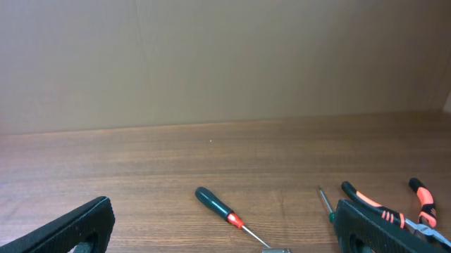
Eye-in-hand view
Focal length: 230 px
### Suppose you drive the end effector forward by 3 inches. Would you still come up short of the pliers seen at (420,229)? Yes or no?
yes

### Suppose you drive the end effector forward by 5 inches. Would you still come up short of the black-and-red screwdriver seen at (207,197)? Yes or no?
yes

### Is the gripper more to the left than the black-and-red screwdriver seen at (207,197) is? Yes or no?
no

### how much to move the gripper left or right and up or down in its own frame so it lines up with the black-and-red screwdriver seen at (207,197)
left: 1.0 inches; down: 6.8 inches

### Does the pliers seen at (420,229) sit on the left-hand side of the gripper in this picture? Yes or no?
no

